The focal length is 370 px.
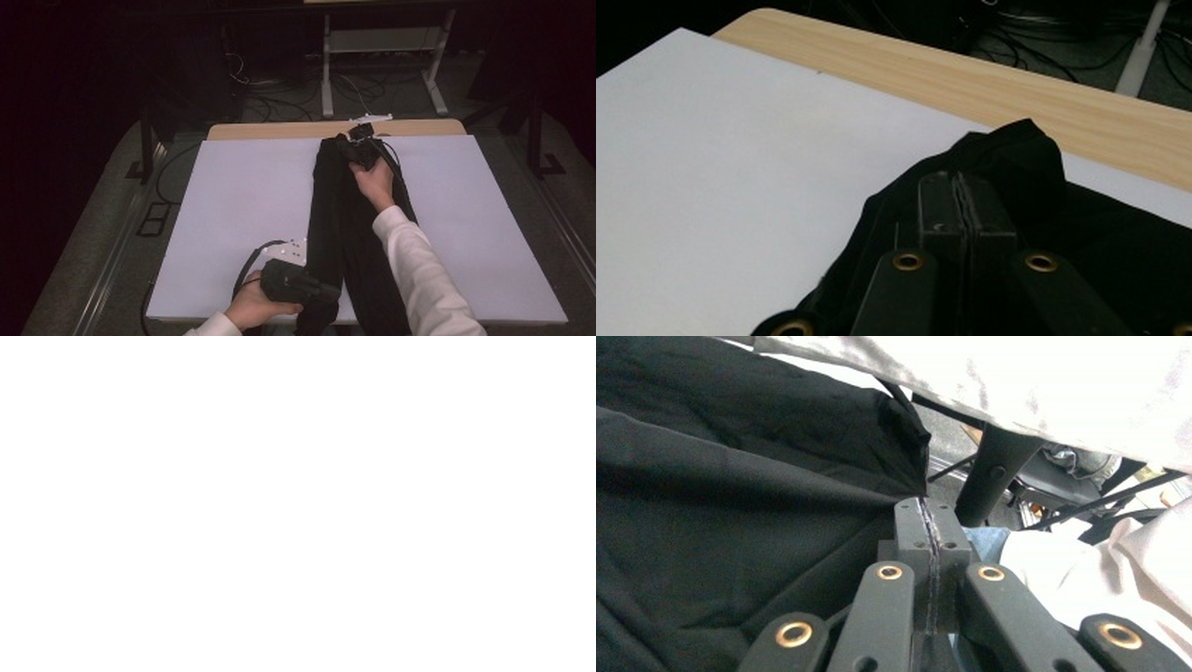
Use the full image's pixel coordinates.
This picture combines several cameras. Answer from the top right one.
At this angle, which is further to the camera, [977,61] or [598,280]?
[977,61]

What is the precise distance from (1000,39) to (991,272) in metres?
1.550

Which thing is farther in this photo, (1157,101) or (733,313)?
(1157,101)

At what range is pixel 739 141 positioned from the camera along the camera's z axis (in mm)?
280

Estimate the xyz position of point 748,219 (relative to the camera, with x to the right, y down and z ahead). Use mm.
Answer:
(-89, 32, 231)

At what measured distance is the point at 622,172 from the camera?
278mm

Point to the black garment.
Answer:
(1018, 153)

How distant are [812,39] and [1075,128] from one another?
11.03 inches

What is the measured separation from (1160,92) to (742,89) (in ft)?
4.356

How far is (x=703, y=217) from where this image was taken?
238mm

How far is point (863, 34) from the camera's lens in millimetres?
395

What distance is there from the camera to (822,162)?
0.830ft

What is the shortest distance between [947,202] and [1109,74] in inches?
56.04

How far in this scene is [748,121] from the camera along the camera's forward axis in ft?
0.965

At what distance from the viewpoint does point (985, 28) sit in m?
1.494

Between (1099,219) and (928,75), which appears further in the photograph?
(928,75)

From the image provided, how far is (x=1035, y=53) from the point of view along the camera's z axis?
1390 millimetres

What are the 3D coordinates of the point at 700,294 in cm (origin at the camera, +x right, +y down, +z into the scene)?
(-10.4, 6.8, 20.2)
